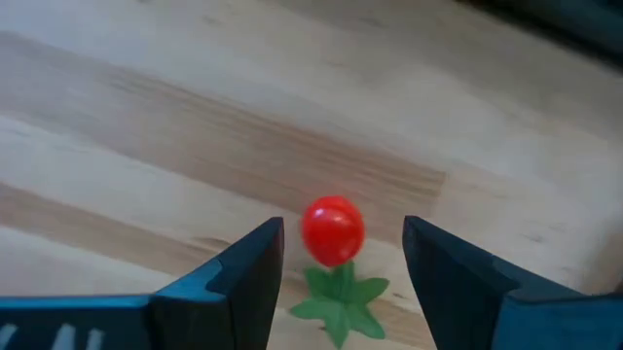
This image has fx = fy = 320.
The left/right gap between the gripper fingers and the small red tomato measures 5 millimeters to the left.
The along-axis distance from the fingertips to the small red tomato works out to 12 millimeters.
